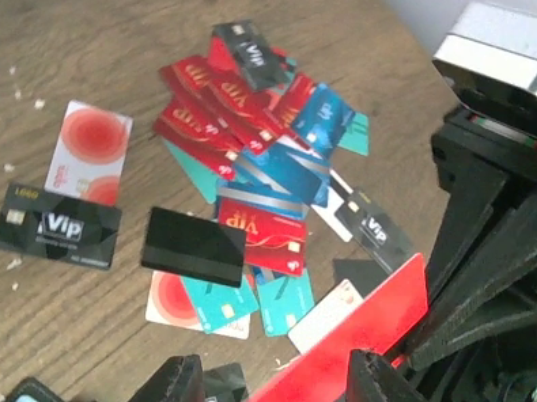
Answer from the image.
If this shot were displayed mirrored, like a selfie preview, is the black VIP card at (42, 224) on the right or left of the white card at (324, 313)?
right
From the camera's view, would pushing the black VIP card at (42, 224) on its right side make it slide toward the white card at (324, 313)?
no
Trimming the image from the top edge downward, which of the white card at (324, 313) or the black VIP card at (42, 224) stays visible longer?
the white card
